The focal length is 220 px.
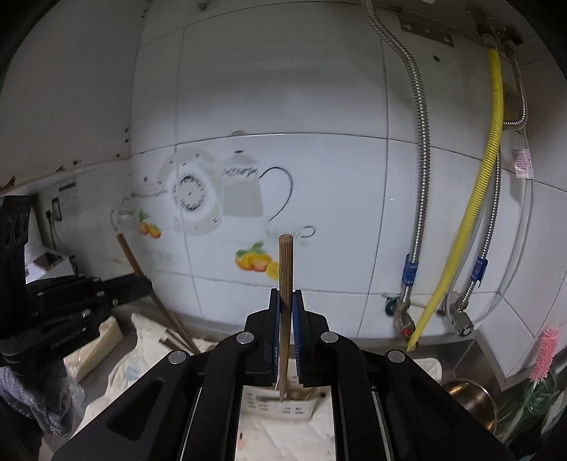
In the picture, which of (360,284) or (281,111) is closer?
(281,111)

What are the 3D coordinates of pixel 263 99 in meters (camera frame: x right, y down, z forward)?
(-0.028, -0.203, 0.265)

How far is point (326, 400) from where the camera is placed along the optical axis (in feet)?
1.164

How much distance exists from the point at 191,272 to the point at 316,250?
24.6cm

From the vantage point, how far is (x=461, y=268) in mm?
265

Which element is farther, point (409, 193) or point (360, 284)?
point (360, 284)

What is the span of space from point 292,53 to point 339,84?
0.086m

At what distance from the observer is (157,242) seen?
1.286 feet

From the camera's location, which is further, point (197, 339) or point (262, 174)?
point (197, 339)

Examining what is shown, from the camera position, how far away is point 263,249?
353 millimetres

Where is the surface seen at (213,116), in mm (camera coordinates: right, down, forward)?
(-107, -192, 285)

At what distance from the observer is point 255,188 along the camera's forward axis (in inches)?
12.51

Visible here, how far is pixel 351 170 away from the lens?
28.3 cm

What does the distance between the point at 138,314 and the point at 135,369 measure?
0.476ft

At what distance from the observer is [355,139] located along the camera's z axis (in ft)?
0.869

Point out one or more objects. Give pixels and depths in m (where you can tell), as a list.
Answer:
- holder (280, 403)
- yellow hose (478, 199)
- cloth-covered counter (142, 355): 0.416 m

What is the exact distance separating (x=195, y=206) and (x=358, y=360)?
13.73 inches

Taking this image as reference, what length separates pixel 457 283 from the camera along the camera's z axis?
29.0 cm
